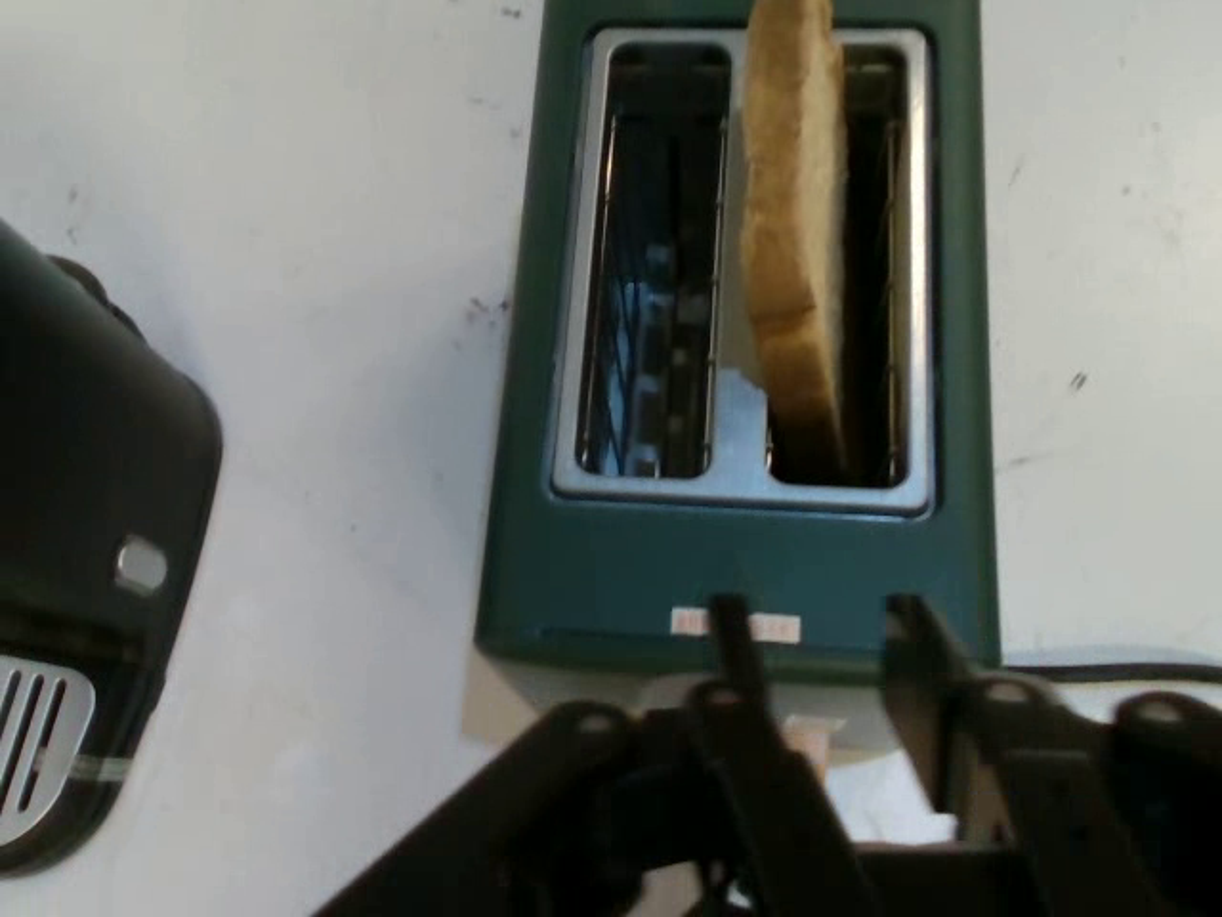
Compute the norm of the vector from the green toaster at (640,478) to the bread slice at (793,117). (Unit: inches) 3.6 inches
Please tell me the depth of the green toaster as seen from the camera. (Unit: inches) 11.3 inches
